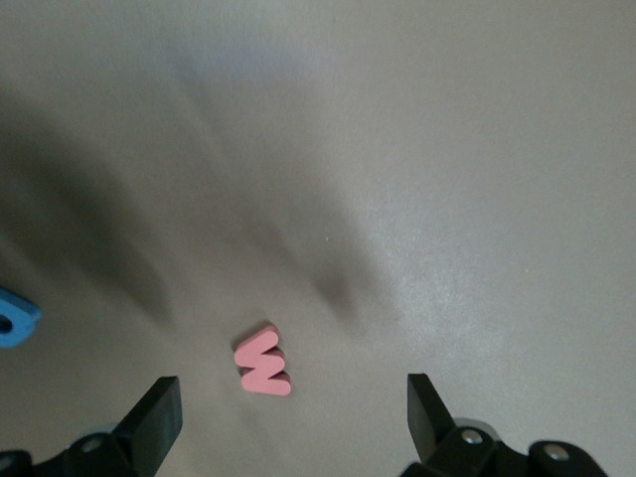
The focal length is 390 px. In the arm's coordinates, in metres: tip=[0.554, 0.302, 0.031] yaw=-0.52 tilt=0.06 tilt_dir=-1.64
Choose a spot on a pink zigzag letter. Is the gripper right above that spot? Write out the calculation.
Pink zigzag letter: pixel (259, 355)
Where the gripper would land: (296, 344)
Error right in the image ≈ -0.018 m
Error up in the image ≈ -0.002 m
Image right, in the arm's axes = (cos(yaw), sin(yaw)) = (cos(-0.52), sin(-0.52)) = (0.868, -0.497)
Image up, in the arm's axes = (-sin(yaw), cos(yaw)) = (0.497, 0.868)
Move = error right * image right + error up * image up = -0.018 * (0.868, -0.497) + (-0.002) * (0.497, 0.868) = (-0.017, 0.007) m
Target = tip + move = (0.554, 0.302) + (-0.017, 0.007) = (0.537, 0.309) m
Length of the move = sqrt((-0.017)^2 + 0.007^2) = 0.018 m
Lined up (within 0.02 m)? 0.018 < 0.02, so yes
